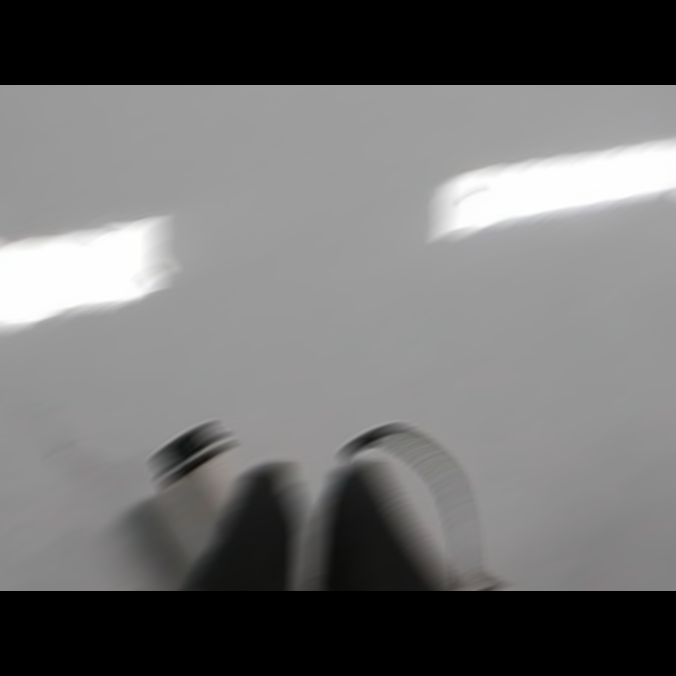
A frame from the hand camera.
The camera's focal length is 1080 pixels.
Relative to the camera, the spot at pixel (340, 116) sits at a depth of 40 cm.
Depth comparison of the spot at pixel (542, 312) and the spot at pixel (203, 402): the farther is the spot at pixel (542, 312).
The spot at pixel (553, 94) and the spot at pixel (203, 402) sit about 26 cm from each other.
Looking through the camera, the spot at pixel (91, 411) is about 29 cm away.
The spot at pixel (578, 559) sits 36 cm from the camera.
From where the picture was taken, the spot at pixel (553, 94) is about 49 cm away.
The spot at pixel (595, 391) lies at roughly 41 cm from the camera.
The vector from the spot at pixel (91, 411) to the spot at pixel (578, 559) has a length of 17 cm.
